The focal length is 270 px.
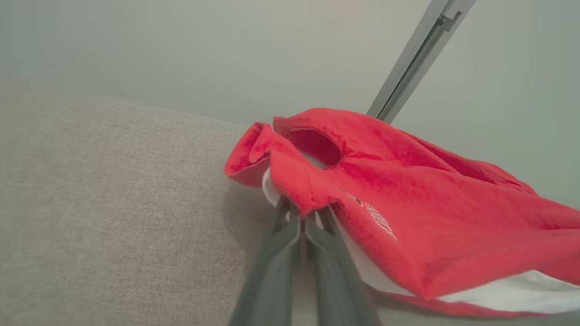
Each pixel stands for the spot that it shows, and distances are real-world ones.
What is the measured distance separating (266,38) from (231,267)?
16.56 inches

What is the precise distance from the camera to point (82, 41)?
1.558ft

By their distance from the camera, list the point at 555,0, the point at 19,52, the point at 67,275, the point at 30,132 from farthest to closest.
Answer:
1. the point at 19,52
2. the point at 555,0
3. the point at 30,132
4. the point at 67,275

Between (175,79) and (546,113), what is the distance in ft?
2.685

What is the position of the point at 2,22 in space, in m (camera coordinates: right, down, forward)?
(-0.472, -0.231, 0.443)

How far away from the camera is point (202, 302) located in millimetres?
151

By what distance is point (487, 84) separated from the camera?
556 mm

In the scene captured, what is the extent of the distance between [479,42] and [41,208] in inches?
25.87

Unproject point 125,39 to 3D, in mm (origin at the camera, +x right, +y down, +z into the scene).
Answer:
(-281, -211, 477)

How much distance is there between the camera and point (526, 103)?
0.581 meters

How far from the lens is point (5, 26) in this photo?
44.8cm

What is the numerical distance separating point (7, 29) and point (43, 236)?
0.523 m

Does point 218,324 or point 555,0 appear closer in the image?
point 218,324

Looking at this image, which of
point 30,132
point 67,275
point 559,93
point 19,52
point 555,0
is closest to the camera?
point 67,275

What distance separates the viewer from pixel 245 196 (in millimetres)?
212

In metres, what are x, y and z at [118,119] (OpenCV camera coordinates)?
(-0.146, -0.037, 0.242)

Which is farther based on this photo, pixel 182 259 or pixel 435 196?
pixel 435 196

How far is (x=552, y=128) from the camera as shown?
62.2cm

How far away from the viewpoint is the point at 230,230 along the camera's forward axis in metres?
0.187

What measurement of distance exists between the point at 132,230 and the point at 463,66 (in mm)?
619

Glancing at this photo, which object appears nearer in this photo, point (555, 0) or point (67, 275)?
point (67, 275)

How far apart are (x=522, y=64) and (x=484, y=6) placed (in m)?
0.164

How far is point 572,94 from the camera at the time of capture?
555mm
